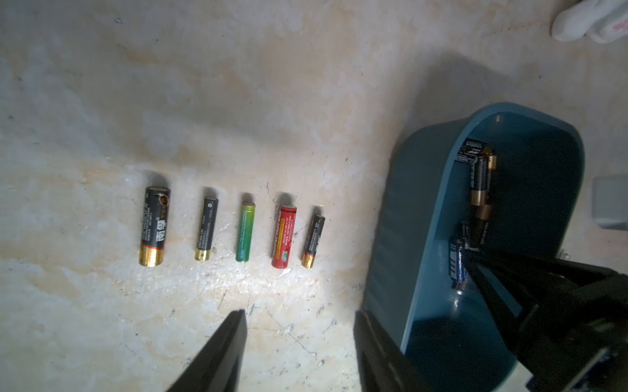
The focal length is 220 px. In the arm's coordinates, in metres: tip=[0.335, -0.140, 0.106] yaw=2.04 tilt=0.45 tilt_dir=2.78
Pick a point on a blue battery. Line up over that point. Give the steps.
Blue battery: at (456, 245)
Spot straight below the gripper: (269, 243)
Gap right in the picture ≈ 0.204 m
Gap up in the picture ≈ -0.026 m
Picture right, in the arm's axes = (cos(yaw), sin(yaw)) = (cos(2.04), sin(2.04)) = (-0.452, 0.892)
Picture up, in the arm's axes = (-sin(yaw), cos(yaw)) = (-0.892, -0.452)
Move = gap right × picture right + gap up × picture up = 0.204 × (-0.452, 0.892) + (-0.026) × (-0.892, -0.452) = (-0.069, 0.194) m
Goal = tip + move = (0.335, -0.140) + (-0.069, 0.194) = (0.266, 0.054) m
Length of the move = √((-0.069)² + 0.194²) = 0.206 m
Lined up to begin with (within 0.02 m)? 0.206 ≥ 0.02, so no
